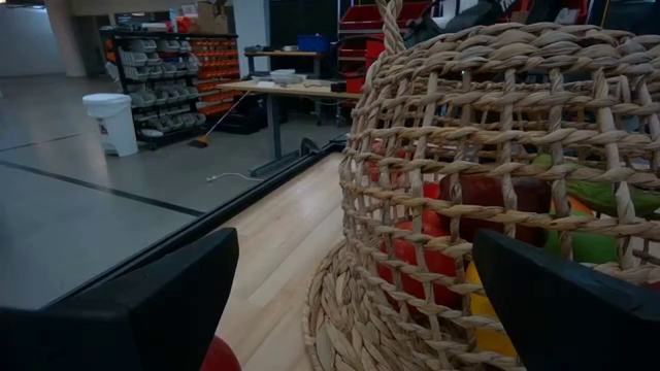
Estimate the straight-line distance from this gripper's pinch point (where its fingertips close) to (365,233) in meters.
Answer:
0.148

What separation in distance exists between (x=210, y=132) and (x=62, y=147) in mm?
1653

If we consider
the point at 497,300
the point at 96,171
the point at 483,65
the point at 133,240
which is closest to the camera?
the point at 497,300

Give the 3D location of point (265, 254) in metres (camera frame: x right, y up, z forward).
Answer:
(-0.083, -0.083, 0.416)

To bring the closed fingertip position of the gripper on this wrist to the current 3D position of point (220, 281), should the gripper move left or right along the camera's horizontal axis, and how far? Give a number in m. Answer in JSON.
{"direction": "left", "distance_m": 0.041}

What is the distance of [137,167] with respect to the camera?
3.310m

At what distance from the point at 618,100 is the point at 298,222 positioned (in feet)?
1.265

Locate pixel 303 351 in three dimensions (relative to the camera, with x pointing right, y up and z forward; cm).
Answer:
(-2.4, -14.0, 28.2)

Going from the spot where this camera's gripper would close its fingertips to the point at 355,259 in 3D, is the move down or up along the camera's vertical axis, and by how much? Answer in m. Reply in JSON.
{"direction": "down", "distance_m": 0.041}

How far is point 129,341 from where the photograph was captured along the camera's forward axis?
0.056 m

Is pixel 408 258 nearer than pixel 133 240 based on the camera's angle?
Yes

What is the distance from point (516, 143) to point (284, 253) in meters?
0.308

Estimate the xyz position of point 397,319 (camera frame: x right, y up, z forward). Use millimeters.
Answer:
(46, -93, 233)

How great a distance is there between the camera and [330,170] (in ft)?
2.252

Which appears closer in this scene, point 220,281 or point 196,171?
point 220,281

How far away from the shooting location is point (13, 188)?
9.391 feet

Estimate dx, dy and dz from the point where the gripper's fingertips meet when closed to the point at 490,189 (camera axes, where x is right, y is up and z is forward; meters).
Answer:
(0.080, 0.018, 0.081)

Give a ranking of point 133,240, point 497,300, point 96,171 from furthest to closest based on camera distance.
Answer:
point 96,171 > point 133,240 > point 497,300

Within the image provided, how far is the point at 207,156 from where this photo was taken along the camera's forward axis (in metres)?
3.631

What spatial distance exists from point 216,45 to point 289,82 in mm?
2126

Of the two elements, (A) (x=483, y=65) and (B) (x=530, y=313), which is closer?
(B) (x=530, y=313)

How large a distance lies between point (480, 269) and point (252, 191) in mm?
489

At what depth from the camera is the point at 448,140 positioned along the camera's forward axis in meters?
0.191

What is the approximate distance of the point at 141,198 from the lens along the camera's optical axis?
2.665 m

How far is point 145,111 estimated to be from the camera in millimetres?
3803

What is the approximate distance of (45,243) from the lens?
206.7 centimetres

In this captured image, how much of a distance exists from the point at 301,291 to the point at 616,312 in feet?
1.031
